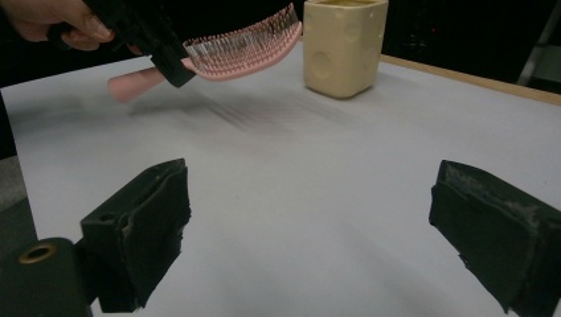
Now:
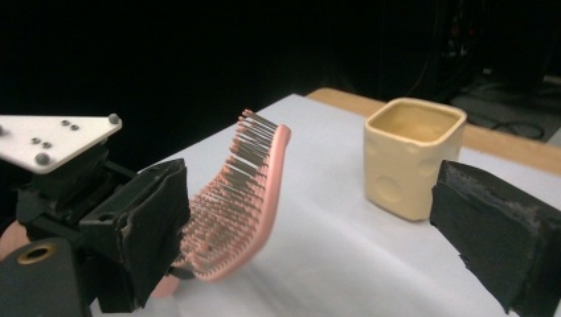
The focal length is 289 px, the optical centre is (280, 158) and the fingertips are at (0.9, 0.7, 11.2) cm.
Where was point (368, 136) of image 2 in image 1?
[307, 11]
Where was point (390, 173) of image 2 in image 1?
[323, 46]
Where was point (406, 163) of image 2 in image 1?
[335, 30]
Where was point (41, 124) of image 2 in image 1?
out of view
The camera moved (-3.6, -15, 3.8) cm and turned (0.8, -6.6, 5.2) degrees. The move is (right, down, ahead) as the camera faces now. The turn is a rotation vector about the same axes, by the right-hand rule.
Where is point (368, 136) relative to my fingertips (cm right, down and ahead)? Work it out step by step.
Match in image 1: (307, 11)
Lens distortion: small
Without the rotation = (307, 11) rotated by (-0.8, 6.6, -5.2) degrees = (327, 11)
Disparity in y = 11 - 136 = -125 px
Pixels from centre = 11 - 158 = -147 px
Depth = (focal length * move down - pixels from centre * move ahead) / disparity = (289 * (-15) - (-147) * 3.8) / (-125) = (-4335 - (-558.6)) / (-125) = -3776.4 / (-125) = 30.2 cm
Right of the camera = (x - centre x) * depth / focal length = (368 - 280) * 30.2 / 289 = 9.2 cm
Down from the camera = (y - centre y) * depth / focal length = (136 - 158) * 30.2 / 289 = -2.3 cm
Offset = (right, down, depth) - fingertips = (9.2, -2.3, 30.2) - (0.9, 0.7, 11.2) = (8.3, -3.0, 19.0) cm
Between the fingers? no
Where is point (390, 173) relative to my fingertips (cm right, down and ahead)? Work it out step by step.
Match in image 1: (323, 46)
Lens distortion: small
Without the rotation = (323, 46) rotated by (-0.8, 6.6, -5.2) degrees = (347, 43)
Disparity in y = 43 - 173 = -130 px
Pixels from centre = 43 - 158 = -115 px
Depth = (focal length * move down - pixels from centre * move ahead) / disparity = (289 * (-15) - (-115) * 3.8) / (-130) = (-4335 - (-437)) / (-130) = -3898 / (-130) = 30.0 cm
Right of the camera: about 11.6 cm
Down from the camera: about 1.6 cm
Offset = (right, down, depth) - fingertips = (11.6, 1.6, 30.0) - (0.9, 0.7, 11.2) = (10.7, 0.9, 18.8) cm
Between the fingers? no
